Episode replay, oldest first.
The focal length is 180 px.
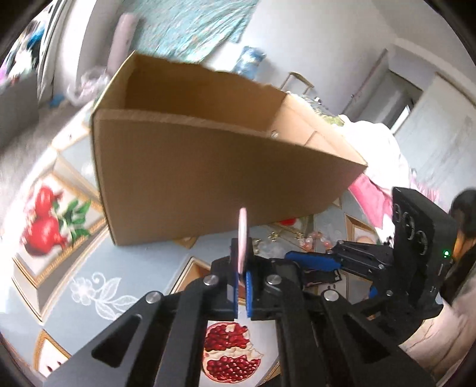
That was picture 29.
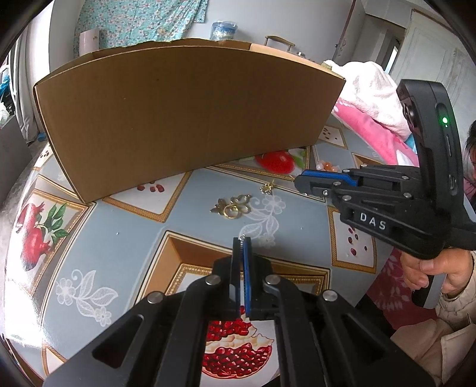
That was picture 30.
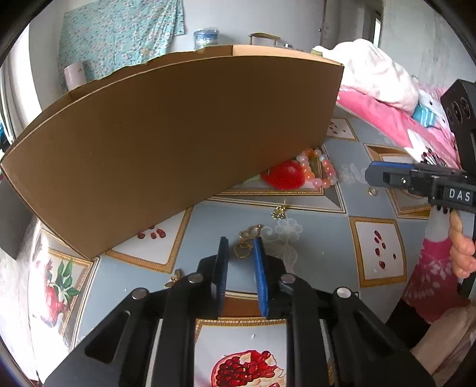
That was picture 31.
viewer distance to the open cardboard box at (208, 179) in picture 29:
10.9cm
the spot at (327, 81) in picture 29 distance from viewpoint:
182.8cm
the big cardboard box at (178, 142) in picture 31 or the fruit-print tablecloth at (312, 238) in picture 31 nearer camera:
the big cardboard box
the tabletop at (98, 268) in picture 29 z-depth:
10.8cm
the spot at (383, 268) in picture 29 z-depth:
12.9cm
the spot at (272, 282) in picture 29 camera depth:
7.8cm
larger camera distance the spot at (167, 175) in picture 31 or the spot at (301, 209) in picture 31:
the spot at (301, 209) in picture 31
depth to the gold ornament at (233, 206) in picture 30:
15.1cm
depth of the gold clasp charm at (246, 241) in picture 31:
13.2cm
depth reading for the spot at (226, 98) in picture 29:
30.7cm
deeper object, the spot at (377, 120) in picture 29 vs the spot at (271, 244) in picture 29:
the spot at (377, 120) in picture 29
